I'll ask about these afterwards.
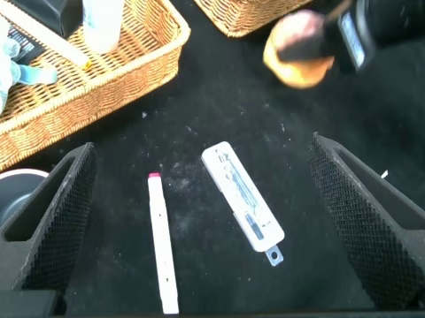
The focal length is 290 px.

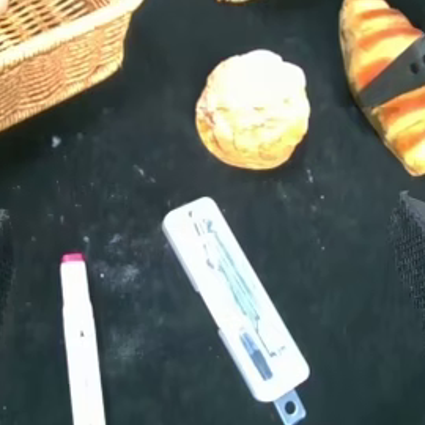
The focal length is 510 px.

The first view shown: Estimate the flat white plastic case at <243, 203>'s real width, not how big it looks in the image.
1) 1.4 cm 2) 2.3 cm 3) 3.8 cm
3
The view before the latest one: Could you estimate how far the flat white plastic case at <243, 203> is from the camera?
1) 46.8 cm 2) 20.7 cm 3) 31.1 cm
3
